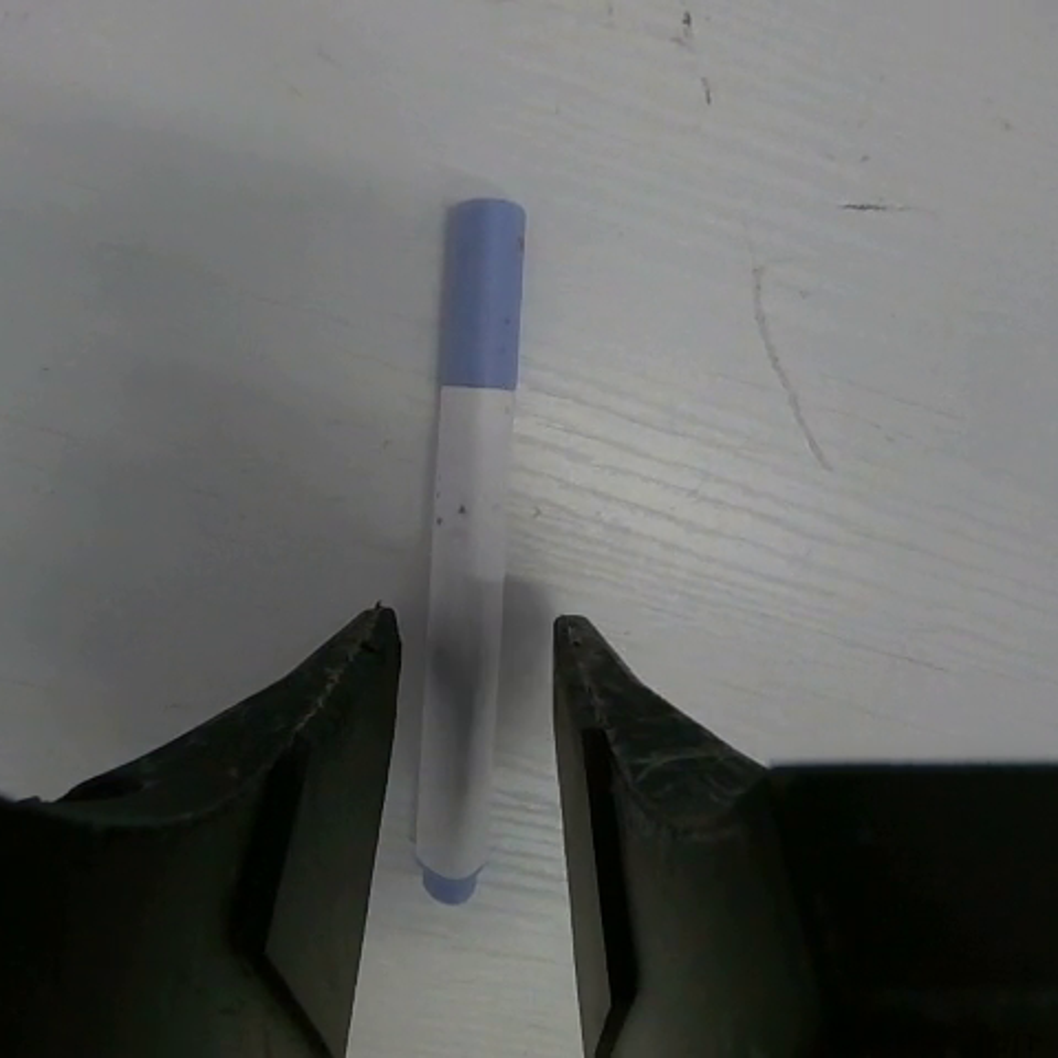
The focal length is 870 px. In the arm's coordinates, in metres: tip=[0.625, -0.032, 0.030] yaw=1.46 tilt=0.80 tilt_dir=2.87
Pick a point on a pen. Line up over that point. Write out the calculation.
Pen: at (472, 552)
Where the gripper would land: (470, 631)
Error right in the image ≈ 0.000 m
Error up in the image ≈ 0.014 m
Image right, in the arm's axes = (cos(yaw), sin(yaw)) = (cos(1.46), sin(1.46)) = (0.111, 0.994)
Image up, in the arm's axes = (-sin(yaw), cos(yaw)) = (-0.994, 0.111)
Move = error right × image right + error up × image up = 0.000 × (0.111, 0.994) + 0.014 × (-0.994, 0.111) = (-0.014, 0.002) m
Target = tip + move = (0.625, -0.032) + (-0.014, 0.002) = (0.611, -0.030) m
Length of the move = √((-0.014)² + 0.002²) = 0.014 m
Already lined up (within 0.02 m)? 0.014 < 0.02, so yes
